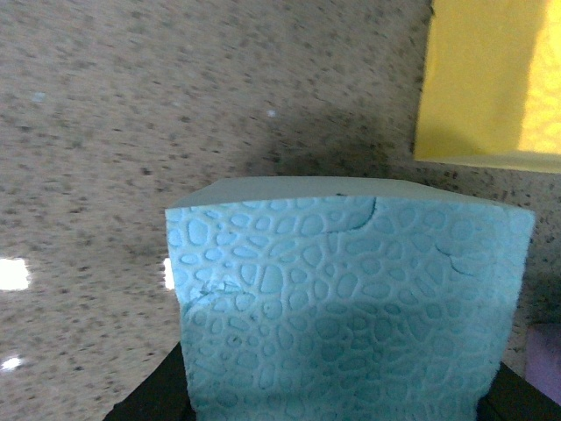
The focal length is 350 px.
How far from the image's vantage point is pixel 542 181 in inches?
4.67

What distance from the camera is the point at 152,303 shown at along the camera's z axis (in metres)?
0.13

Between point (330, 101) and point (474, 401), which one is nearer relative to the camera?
point (474, 401)

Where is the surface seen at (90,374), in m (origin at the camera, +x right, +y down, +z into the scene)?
(-0.076, 0.063, 0.138)

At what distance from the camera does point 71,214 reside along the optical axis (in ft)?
0.42

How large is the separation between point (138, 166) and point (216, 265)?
8.4cm

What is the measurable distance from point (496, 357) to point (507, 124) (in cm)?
4.2

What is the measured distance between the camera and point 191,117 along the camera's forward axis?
12.2 cm

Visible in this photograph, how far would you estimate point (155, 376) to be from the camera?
6.5 cm

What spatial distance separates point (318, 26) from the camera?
0.12m

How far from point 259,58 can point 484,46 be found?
6.9 cm

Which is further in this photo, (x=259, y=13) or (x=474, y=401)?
(x=259, y=13)

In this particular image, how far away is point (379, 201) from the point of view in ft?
0.18

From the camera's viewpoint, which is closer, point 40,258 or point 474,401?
point 474,401

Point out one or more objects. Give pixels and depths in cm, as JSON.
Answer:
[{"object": "yellow cube", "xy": [486, 79], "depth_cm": 7.2}]

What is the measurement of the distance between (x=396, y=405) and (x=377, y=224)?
0.106 feet

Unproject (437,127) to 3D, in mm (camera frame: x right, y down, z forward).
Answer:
(44, -25, 98)

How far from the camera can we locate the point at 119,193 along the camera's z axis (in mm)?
127
